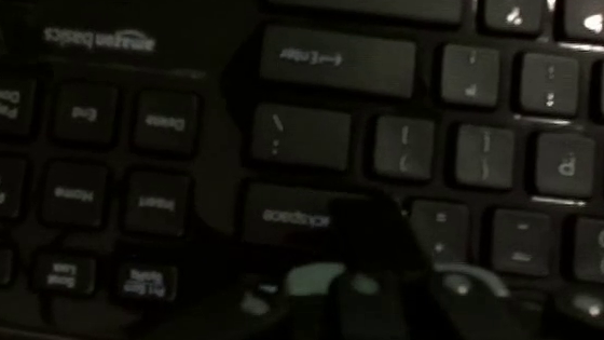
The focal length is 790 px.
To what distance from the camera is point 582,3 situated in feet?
0.646

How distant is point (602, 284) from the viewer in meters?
0.189

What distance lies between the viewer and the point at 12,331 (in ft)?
0.572

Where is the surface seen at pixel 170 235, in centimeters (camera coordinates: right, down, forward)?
(-3.0, 1.5, 17.8)

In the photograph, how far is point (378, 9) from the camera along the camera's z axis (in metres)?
0.190

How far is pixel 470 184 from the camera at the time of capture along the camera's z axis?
7.36 inches

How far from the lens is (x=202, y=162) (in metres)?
0.183

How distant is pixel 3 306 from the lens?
17.4cm

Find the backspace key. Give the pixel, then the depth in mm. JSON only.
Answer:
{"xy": [288, 213], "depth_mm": 181}

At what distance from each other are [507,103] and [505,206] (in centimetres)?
2.5

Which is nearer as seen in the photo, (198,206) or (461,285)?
(461,285)

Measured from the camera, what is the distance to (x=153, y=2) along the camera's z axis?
18.7 cm

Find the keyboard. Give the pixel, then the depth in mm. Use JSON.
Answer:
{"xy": [107, 9], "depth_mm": 185}

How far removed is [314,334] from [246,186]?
0.064 metres

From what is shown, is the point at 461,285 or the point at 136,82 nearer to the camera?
the point at 461,285

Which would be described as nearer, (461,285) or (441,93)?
(461,285)

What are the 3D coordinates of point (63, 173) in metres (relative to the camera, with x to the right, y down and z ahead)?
(-0.055, 0.001, 0.177)

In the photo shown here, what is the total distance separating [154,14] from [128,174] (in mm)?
39
